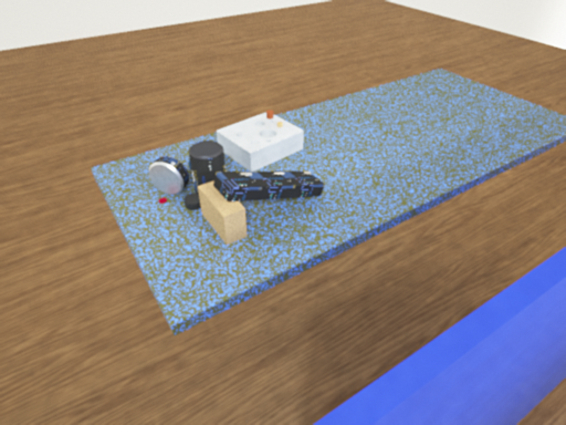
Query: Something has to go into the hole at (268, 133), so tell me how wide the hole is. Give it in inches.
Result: 1.8 inches
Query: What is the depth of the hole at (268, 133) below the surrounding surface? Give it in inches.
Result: 0.6 inches
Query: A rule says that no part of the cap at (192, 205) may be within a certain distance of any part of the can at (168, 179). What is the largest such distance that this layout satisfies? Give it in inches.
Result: 0.7 inches
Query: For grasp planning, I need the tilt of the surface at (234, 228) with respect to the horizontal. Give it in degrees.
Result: 90 deg
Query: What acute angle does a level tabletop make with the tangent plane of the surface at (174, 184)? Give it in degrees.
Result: 90 deg
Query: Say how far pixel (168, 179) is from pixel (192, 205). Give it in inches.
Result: 3.3 inches
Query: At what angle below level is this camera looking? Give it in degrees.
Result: 39 deg
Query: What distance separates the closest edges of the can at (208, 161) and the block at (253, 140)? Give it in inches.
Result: 3.1 inches
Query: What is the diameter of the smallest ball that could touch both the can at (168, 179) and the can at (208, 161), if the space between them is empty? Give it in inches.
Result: 0.3 inches
